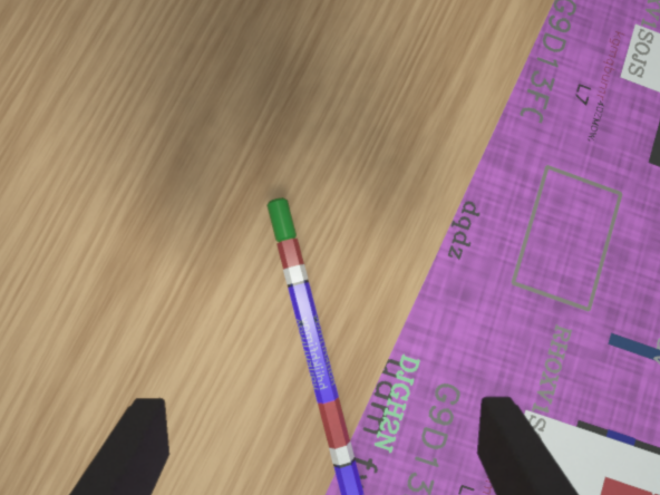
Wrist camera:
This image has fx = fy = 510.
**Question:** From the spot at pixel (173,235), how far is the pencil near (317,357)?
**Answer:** 6.2 centimetres

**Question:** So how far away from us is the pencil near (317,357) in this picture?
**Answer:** 16.5 centimetres

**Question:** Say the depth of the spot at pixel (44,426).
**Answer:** 16.1 centimetres

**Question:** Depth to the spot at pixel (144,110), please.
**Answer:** 17.3 centimetres

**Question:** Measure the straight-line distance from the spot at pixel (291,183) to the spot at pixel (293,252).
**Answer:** 2.5 centimetres

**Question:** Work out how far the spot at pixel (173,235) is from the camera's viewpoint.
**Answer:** 17.0 centimetres

